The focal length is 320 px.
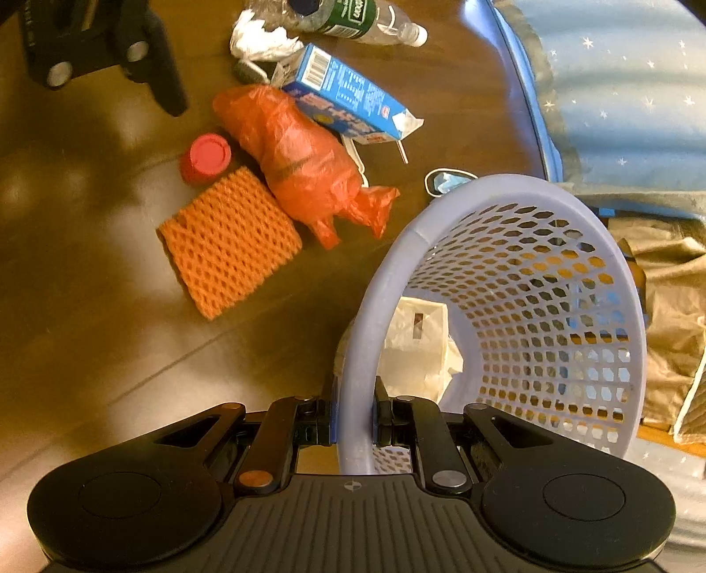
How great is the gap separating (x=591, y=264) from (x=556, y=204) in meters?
0.064

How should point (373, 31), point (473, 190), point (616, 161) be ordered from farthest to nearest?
point (616, 161)
point (373, 31)
point (473, 190)

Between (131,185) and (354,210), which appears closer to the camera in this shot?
(131,185)

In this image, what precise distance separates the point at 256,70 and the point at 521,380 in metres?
0.348

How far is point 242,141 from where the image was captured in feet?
0.710

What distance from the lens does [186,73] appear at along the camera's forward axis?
19.6 centimetres

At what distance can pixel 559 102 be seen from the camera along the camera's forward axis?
0.546 metres

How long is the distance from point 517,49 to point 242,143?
82.2 cm

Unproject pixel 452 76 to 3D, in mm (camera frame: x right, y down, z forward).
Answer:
(161, -367, 424)

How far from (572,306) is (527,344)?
0.184 ft

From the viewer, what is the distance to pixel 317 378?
0.314m

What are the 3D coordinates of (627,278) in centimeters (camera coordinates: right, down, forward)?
(17.8, -1.7, 16.0)

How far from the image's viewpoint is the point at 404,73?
1.160ft

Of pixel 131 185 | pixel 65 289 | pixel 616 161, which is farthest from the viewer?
pixel 616 161

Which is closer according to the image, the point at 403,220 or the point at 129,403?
the point at 129,403

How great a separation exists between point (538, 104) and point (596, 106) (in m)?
0.146

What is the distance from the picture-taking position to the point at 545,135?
67.2 centimetres

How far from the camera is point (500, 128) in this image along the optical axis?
53.7cm

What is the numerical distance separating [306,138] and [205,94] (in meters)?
0.102

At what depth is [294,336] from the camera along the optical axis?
29.4 centimetres

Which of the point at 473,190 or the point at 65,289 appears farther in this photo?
the point at 65,289

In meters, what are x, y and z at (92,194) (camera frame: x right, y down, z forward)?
(-0.181, -0.078, 0.170)

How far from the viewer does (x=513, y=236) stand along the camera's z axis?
178 mm
